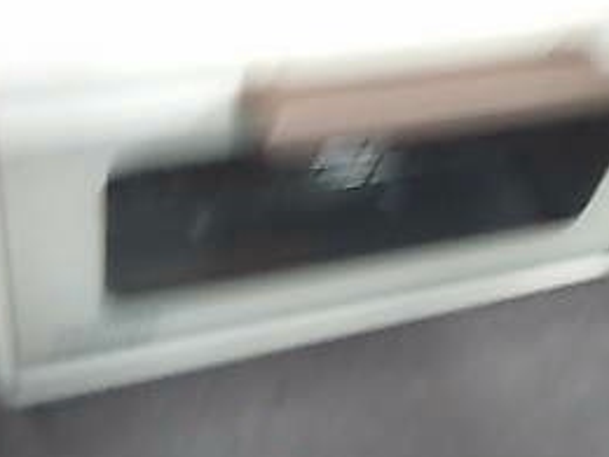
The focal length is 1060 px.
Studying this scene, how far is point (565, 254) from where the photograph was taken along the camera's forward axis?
51.5 cm

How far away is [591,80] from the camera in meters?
0.350

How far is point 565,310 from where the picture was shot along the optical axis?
542 mm

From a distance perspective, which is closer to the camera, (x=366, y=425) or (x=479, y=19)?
(x=479, y=19)

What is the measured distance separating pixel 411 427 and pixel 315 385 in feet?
0.160

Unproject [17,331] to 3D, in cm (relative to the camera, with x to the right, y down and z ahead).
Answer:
(-10.5, 3.8, 40.0)

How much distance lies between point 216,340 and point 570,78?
0.191 meters

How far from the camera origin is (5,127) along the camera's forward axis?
31.5 centimetres

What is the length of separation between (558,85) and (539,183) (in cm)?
11.3

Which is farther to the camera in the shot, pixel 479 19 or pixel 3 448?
pixel 3 448

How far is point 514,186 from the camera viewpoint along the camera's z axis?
0.449 metres

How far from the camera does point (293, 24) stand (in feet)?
1.077

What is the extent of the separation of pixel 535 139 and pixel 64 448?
0.232 m

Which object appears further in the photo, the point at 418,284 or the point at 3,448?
the point at 418,284

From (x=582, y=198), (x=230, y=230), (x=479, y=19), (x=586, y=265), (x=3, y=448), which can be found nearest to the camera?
(x=479, y=19)

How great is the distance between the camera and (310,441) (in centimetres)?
46.8

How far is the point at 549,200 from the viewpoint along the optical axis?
1.537 ft

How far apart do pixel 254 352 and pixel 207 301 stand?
0.184 feet

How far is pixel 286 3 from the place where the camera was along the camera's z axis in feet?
1.094

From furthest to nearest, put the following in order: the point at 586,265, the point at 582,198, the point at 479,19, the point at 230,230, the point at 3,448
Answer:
the point at 586,265 > the point at 582,198 > the point at 3,448 > the point at 230,230 > the point at 479,19

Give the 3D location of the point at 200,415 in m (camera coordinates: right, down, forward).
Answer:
(-0.046, 0.083, 0.469)

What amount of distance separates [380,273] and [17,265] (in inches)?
6.34

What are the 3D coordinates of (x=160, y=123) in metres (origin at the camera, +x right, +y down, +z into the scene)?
(-0.043, -0.031, 0.335)
